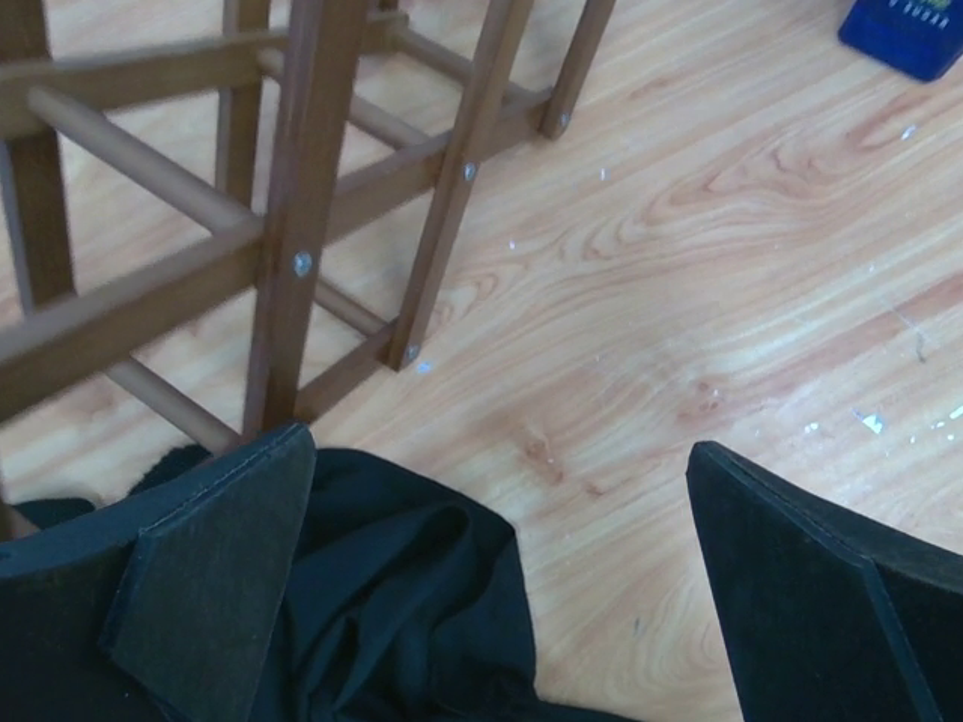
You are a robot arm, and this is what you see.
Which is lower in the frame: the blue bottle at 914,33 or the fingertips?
The fingertips.
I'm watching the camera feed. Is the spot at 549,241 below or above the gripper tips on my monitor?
Above.
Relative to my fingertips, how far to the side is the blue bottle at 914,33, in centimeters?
Right 20.6cm.
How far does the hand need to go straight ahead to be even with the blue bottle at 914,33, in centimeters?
Around 26.3cm.
